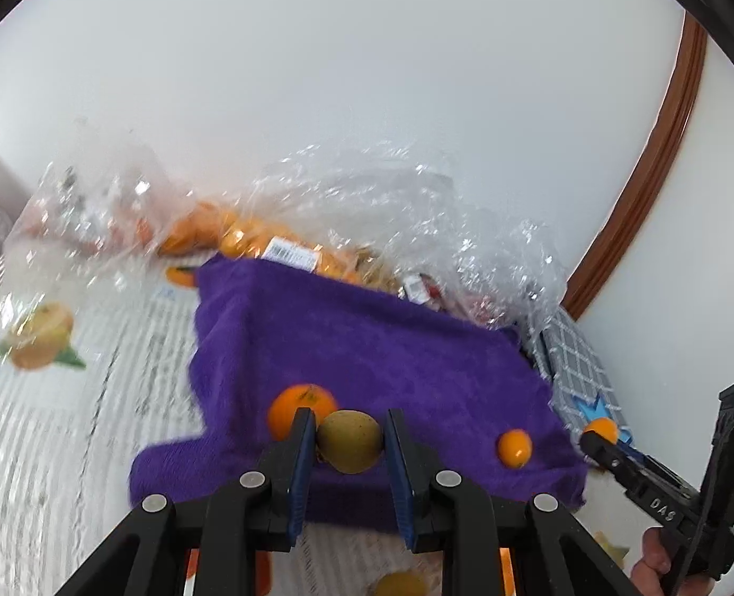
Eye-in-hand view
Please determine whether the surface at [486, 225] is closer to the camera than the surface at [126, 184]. No
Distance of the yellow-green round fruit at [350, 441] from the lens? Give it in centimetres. 10.6
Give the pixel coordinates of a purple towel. [381, 354]
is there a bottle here No
